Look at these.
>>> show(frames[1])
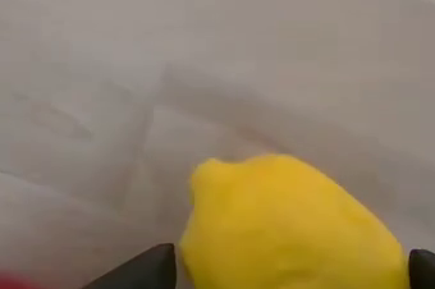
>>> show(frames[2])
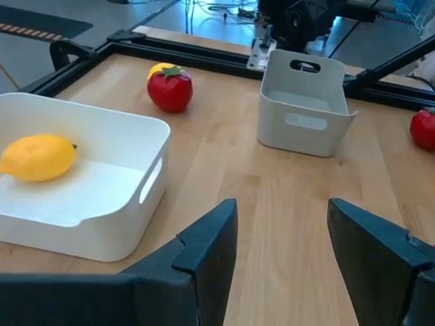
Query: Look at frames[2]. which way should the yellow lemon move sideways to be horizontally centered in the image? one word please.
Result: right
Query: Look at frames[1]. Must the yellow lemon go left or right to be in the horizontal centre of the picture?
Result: left
